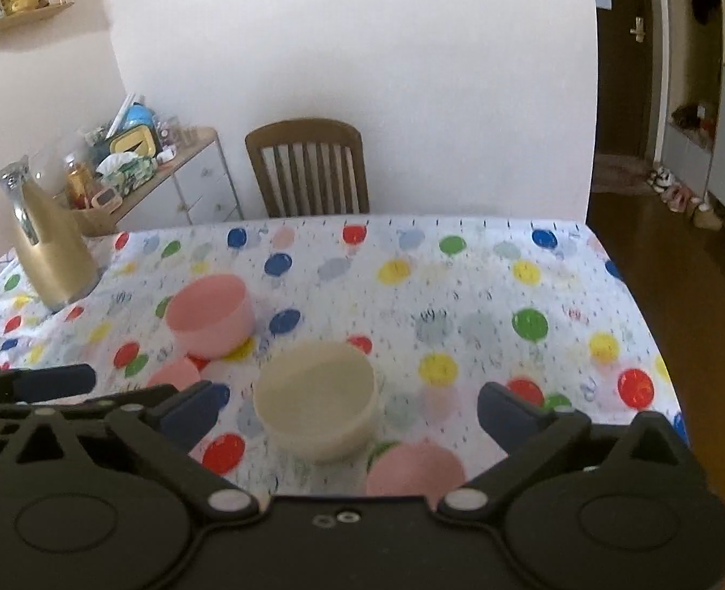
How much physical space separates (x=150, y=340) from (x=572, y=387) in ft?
1.746

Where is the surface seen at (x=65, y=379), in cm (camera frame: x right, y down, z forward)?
(-17.8, 5.2, 18.9)

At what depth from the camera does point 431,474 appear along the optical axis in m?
0.267

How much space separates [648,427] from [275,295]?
510 mm

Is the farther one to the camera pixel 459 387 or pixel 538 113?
pixel 538 113

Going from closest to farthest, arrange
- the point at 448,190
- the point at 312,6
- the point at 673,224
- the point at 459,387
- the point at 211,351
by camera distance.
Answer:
the point at 459,387 < the point at 211,351 < the point at 312,6 < the point at 448,190 < the point at 673,224

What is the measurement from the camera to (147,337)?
0.513m

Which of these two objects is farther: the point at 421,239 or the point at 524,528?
the point at 421,239

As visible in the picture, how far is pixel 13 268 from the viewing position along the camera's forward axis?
65.6 cm

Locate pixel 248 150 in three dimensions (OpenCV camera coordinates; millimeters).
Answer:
(-392, -500, 1282)

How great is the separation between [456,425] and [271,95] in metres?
1.199

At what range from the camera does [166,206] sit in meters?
1.042

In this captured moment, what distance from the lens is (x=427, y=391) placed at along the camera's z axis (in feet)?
1.277

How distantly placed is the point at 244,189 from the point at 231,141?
19.5cm

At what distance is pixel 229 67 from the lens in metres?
1.124

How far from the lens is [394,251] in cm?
58.4

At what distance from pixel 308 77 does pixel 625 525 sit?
1.317 metres

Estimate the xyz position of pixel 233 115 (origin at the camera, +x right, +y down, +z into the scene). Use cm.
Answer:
(-44.5, -62.2, 124.1)

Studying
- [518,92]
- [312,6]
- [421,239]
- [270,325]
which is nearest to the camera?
[270,325]

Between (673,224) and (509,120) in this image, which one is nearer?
(509,120)

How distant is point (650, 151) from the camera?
2.297 m

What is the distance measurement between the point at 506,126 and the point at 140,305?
1.127m

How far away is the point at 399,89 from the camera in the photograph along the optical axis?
1114mm
